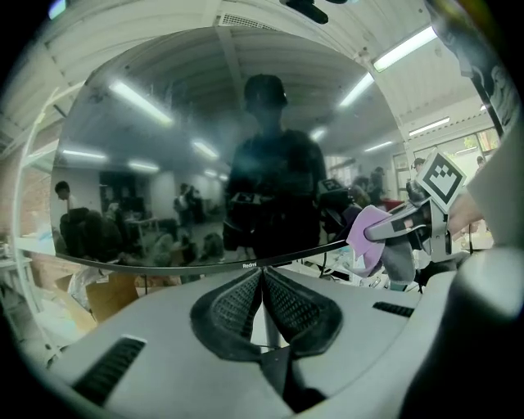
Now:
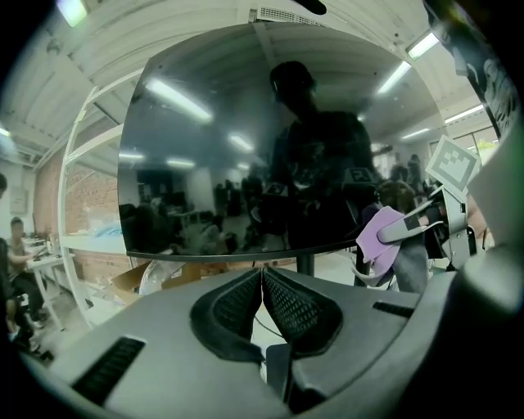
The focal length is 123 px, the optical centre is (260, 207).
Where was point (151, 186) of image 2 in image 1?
moved
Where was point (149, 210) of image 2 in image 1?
moved
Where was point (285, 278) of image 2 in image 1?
on the gripper
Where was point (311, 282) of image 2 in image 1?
on the gripper
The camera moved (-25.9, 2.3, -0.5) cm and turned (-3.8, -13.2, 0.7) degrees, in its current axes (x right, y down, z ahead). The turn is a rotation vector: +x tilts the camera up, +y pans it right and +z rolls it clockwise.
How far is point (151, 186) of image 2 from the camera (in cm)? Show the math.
Match in image 1: it moved, so can't triangulate
Estimated depth ≈ 21.2 cm
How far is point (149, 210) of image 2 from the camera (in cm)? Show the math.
Match in image 1: it moved, so can't triangulate
Estimated depth ≈ 21.6 cm
